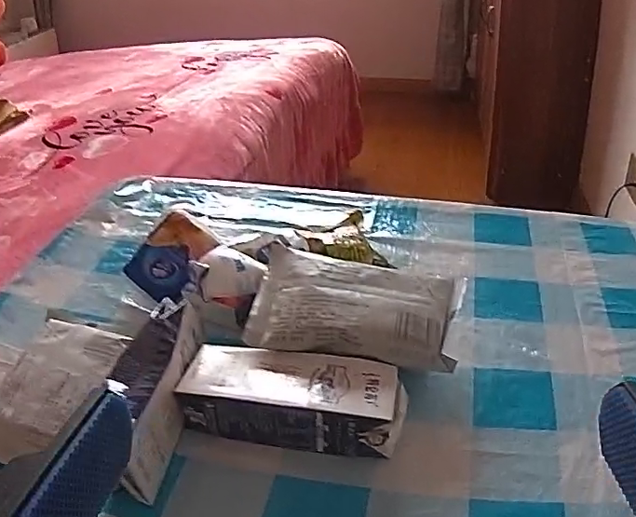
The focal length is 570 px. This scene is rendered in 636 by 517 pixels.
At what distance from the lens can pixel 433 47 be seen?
8.780ft

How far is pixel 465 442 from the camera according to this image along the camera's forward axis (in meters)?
0.340

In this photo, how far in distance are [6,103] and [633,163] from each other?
1.567 m

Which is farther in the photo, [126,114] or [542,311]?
[126,114]

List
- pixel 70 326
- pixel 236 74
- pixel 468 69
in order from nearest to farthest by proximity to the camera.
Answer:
pixel 70 326 < pixel 236 74 < pixel 468 69

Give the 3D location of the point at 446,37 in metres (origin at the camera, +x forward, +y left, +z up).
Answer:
(2.558, -0.603, 1.056)

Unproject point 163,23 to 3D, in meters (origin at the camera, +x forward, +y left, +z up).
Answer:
(2.870, 0.864, 1.261)

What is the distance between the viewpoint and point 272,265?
1.395 ft

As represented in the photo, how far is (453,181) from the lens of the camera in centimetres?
196.5

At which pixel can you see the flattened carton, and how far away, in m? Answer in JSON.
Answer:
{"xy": [287, 404], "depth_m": 0.325}

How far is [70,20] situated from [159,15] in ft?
1.971

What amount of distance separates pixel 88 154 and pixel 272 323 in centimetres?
81.6

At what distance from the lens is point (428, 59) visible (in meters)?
2.710

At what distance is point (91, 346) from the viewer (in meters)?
0.389

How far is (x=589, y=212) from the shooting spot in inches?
62.19

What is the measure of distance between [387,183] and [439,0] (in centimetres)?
121.2

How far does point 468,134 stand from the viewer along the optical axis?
2.316 metres

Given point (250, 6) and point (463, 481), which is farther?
point (250, 6)
